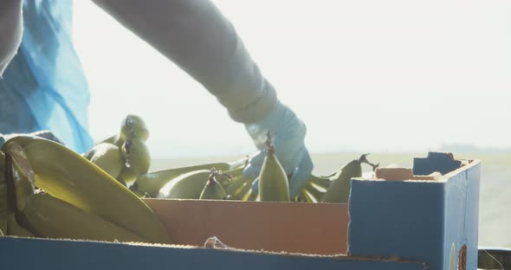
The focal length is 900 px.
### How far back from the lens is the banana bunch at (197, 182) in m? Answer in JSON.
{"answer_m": 1.34}

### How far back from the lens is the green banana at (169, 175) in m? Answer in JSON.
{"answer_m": 1.44}

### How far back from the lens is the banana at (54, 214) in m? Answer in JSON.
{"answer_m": 0.87}

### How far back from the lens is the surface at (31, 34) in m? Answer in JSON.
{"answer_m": 2.15}

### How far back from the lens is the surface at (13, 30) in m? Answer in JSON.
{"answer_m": 1.15}

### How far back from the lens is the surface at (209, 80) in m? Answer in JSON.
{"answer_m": 1.51}

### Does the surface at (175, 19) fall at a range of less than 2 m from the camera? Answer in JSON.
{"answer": true}

